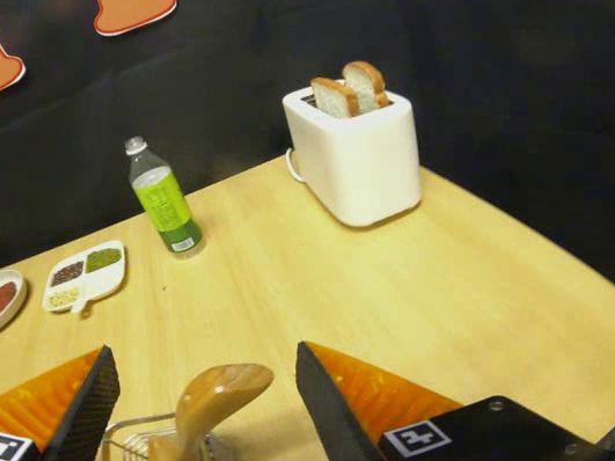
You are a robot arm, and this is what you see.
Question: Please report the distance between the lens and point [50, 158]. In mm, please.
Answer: 597 mm.

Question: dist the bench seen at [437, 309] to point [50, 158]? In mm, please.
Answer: 729 mm.

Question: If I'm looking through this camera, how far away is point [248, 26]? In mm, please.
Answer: 614 mm.

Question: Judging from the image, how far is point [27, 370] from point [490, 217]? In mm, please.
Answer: 663 mm.

